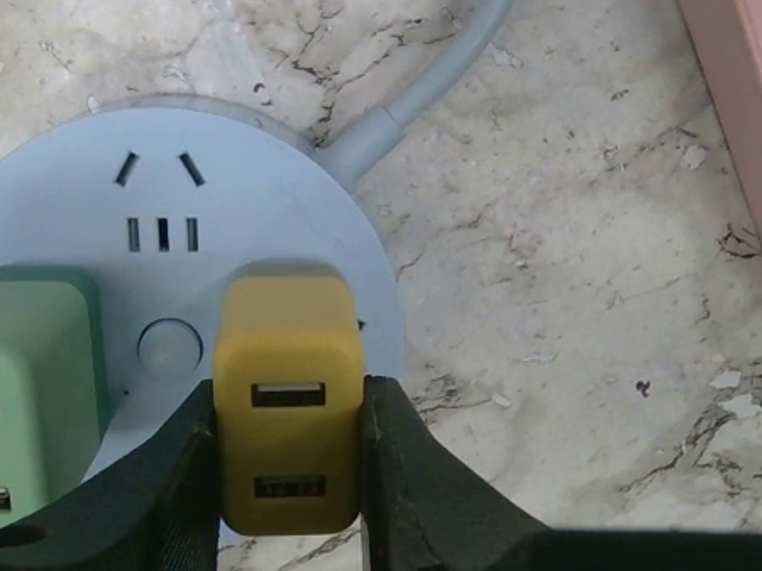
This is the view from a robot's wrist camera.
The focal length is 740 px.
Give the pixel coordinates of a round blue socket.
160,183
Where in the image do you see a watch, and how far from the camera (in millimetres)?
I can't see the watch here.
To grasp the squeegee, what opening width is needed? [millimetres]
I can't spot any squeegee.
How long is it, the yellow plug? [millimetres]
approximately 49 millimeters
